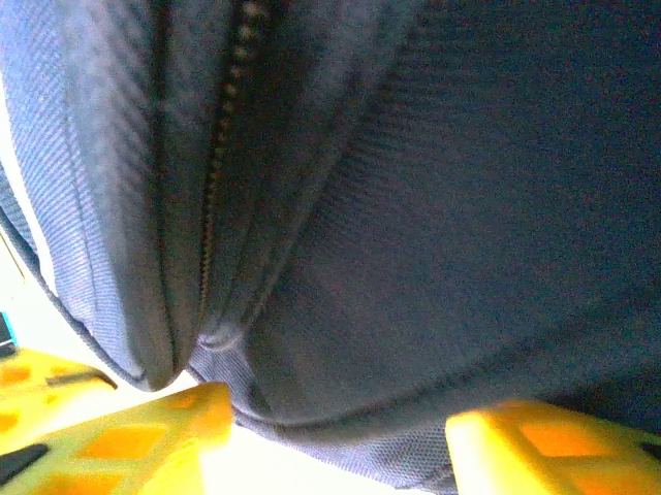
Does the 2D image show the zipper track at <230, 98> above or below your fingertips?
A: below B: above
B

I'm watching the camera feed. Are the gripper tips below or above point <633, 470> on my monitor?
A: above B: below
A

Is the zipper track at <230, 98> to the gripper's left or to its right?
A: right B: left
B

